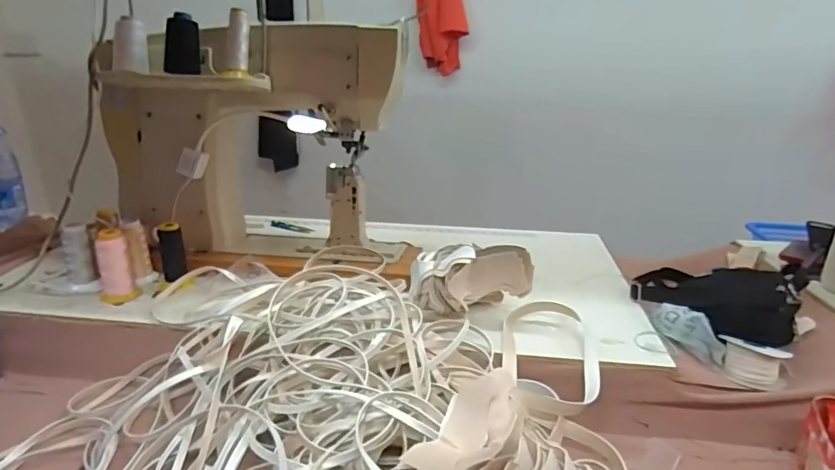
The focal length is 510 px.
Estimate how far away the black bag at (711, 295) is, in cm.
86.8
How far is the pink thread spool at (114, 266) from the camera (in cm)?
86.9
